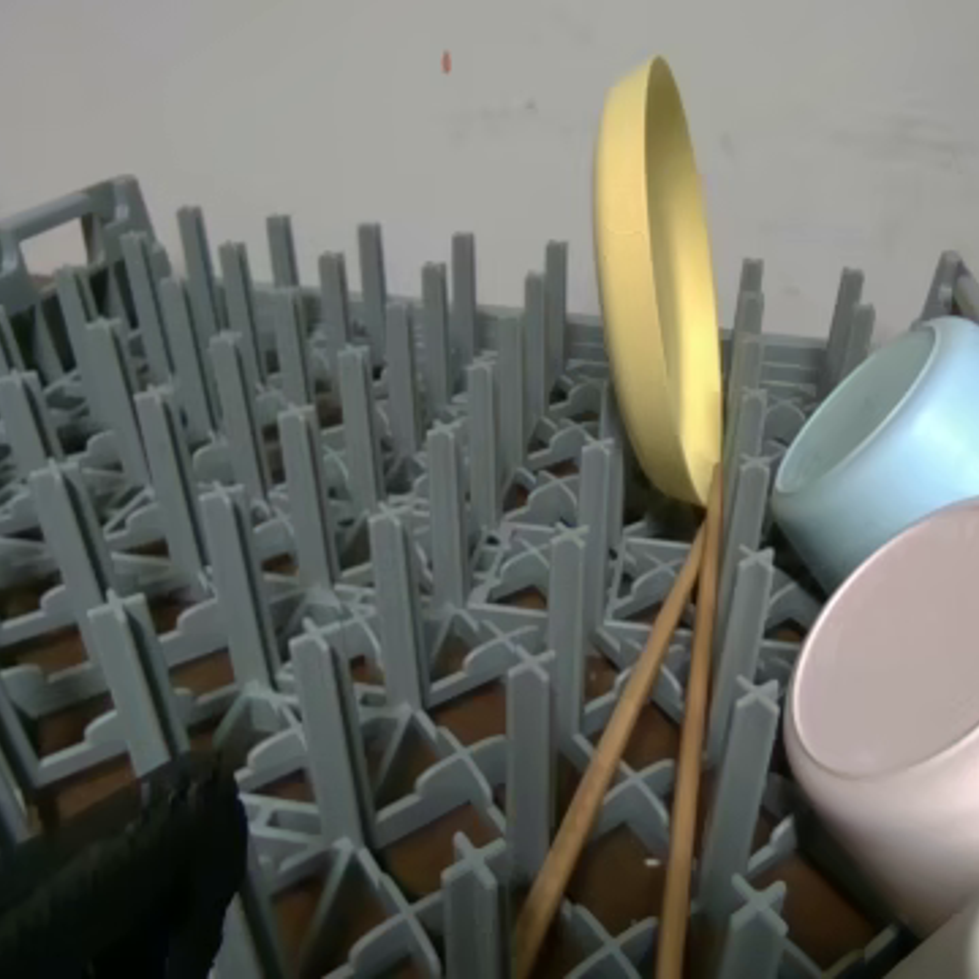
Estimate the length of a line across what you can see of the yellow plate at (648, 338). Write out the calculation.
Actual size ≈ 15.7 cm
Opposite edges: (635, 71), (677, 496)
Apparent size = √((677 − 635)² + (496 − 71)²) = 427 px
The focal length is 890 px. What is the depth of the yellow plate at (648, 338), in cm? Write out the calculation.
Depth = focal length × actual size / apparent size = 890 × 15.7 / 427 = 32.7 cm
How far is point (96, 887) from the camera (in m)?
0.07
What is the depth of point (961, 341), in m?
0.29
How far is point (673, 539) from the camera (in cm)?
38.5
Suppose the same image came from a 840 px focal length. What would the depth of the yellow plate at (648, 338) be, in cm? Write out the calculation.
Depth = focal length × actual size / apparent size = 840 × 15.7 / 427 = 30.9 cm
